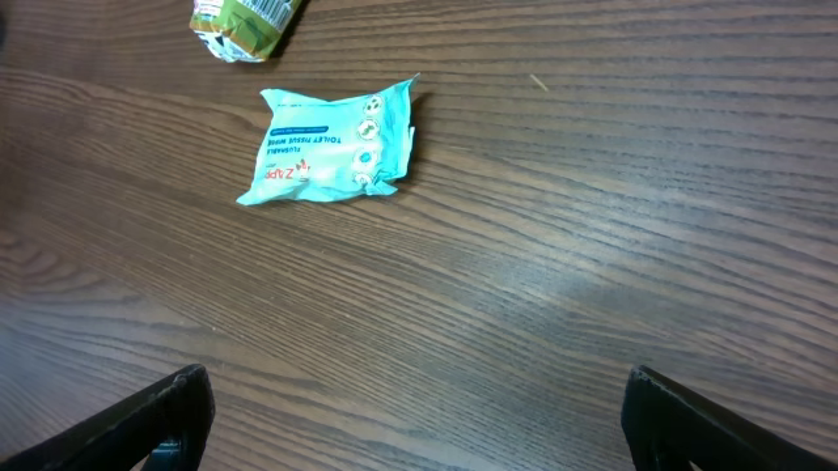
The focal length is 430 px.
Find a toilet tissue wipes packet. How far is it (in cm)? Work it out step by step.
Pixel: (333, 157)
Edge pixels: (323, 100), (331, 201)
Size in pixels = sqrt((331 - 323)^2 + (201 - 100)^2) = 101 px
Real size ≈ 6.4 cm
Depth = focal length * real size / size in pixels = 430 * 6.4 / 101 = 27.2 cm
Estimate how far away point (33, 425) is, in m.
0.370
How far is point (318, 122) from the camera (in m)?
0.262
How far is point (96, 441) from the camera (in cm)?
6.2
